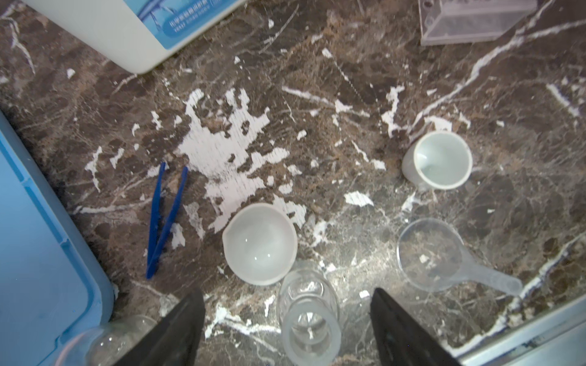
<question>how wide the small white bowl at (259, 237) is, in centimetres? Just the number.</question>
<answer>6.5</answer>
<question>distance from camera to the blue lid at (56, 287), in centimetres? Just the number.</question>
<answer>20.3</answer>
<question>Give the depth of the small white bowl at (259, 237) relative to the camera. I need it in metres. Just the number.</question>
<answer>0.189</answer>
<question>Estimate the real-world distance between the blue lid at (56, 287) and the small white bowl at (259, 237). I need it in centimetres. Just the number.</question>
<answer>21.1</answer>
